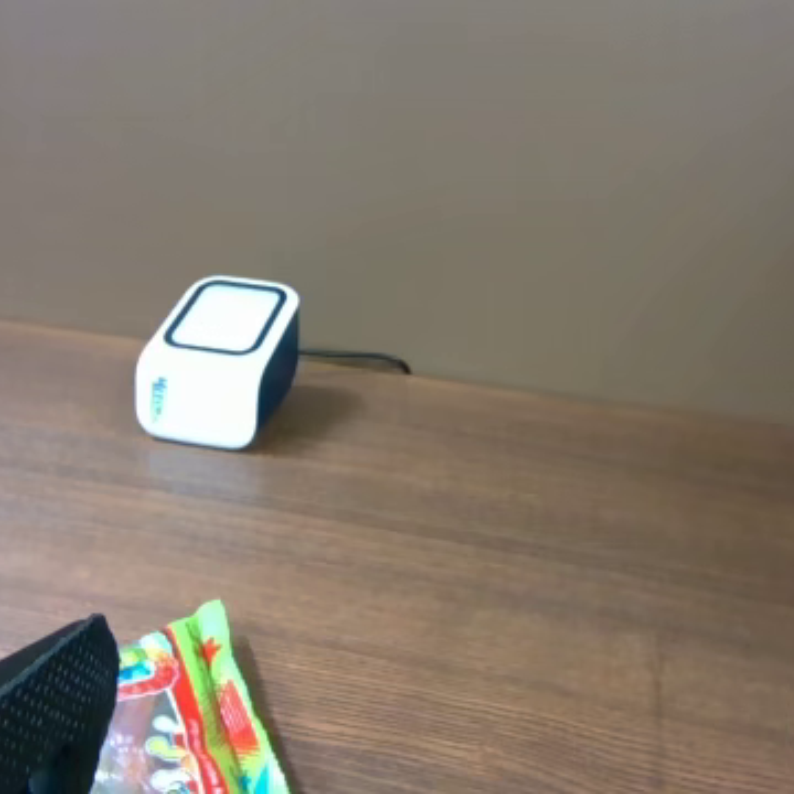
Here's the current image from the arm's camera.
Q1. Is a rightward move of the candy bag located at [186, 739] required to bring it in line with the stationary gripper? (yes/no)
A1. Yes.

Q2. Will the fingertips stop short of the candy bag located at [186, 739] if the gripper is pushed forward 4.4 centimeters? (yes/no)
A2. Yes.

